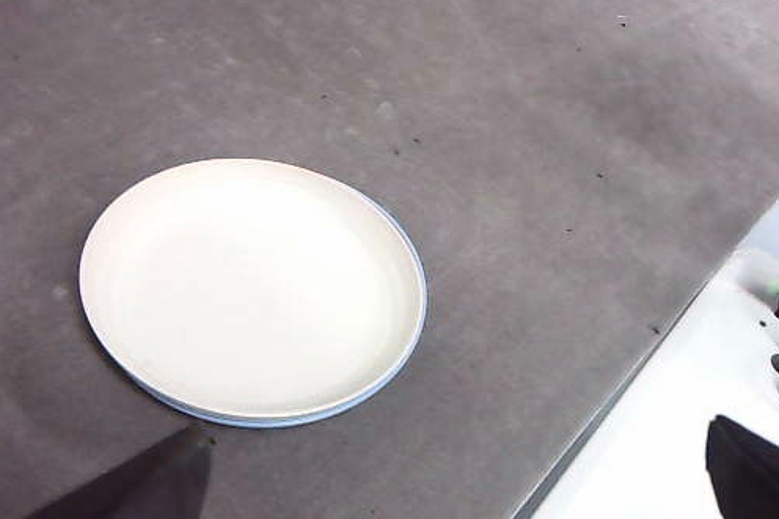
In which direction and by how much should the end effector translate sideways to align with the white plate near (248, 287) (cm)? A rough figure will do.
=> left 14 centimetres
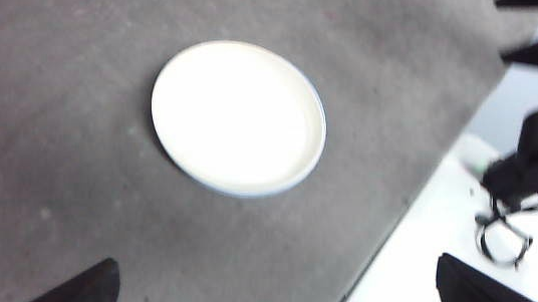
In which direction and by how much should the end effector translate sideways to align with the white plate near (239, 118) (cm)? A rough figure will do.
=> left 5 centimetres
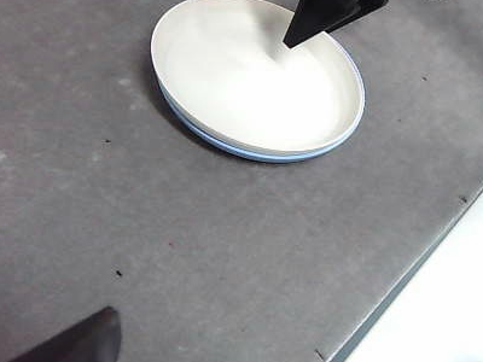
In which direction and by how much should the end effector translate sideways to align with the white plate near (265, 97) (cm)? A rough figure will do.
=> left 5 centimetres
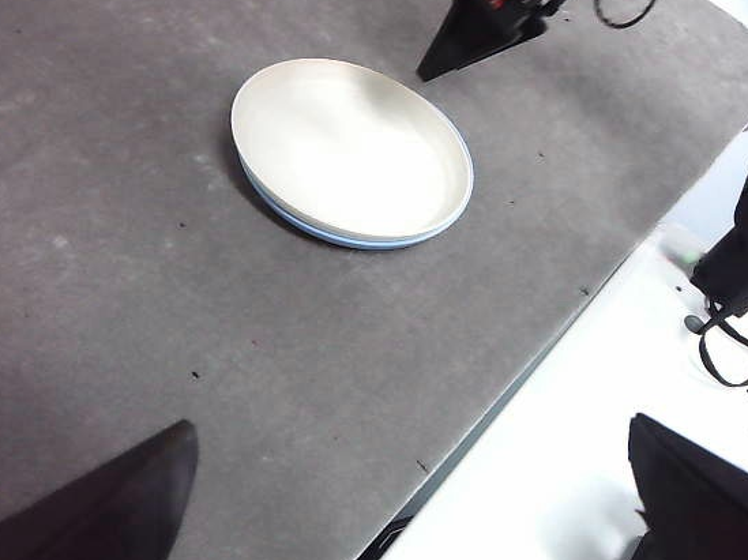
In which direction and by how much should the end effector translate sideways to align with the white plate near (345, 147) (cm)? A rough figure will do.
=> left 6 centimetres
